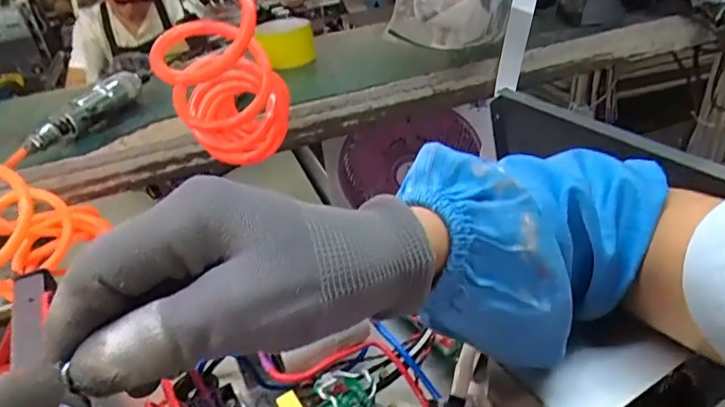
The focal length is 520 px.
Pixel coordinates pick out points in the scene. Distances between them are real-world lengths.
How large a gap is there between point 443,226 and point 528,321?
6.5 centimetres

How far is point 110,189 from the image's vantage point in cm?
64.7

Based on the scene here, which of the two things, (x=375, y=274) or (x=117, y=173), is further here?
(x=117, y=173)

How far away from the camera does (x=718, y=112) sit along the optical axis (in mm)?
909

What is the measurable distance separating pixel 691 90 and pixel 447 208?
1392 millimetres

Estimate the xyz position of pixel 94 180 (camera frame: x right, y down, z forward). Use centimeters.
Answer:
(-32.8, -2.8, 63.4)

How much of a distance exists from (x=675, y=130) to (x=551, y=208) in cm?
138.4

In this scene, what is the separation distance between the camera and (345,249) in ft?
0.63

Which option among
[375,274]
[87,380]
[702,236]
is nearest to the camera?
[87,380]

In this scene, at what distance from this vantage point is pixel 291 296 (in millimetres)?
177

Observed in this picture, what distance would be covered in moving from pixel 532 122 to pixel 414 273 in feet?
1.14

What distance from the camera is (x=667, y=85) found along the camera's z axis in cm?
137.1

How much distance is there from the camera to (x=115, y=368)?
0.555ft

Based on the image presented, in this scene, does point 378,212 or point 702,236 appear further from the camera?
point 702,236

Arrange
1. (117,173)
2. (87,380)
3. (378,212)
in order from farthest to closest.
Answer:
(117,173), (378,212), (87,380)

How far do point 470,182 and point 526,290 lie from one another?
0.06 metres

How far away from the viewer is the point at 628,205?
0.29 m

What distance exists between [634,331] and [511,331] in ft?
0.37

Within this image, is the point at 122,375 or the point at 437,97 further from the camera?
the point at 437,97

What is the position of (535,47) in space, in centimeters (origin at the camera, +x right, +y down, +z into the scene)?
(25.8, -23.3, 77.4)

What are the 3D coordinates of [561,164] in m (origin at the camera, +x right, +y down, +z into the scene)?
(0.115, -0.022, 0.300)

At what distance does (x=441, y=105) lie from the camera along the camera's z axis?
78.7cm

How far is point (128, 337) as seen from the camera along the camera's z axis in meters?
0.17
